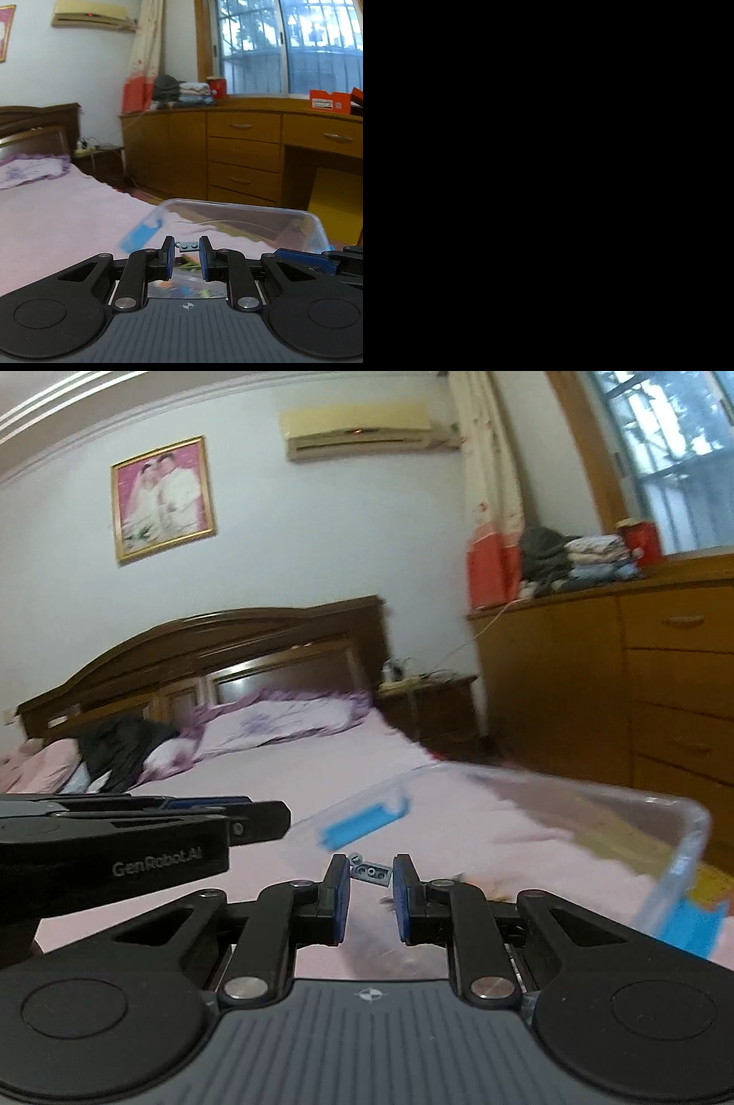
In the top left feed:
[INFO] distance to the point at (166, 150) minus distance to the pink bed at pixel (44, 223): 1.08 meters
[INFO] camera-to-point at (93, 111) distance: 1.85 meters
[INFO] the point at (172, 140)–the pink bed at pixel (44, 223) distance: 1.17 meters
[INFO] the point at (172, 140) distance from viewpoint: 1.58 meters
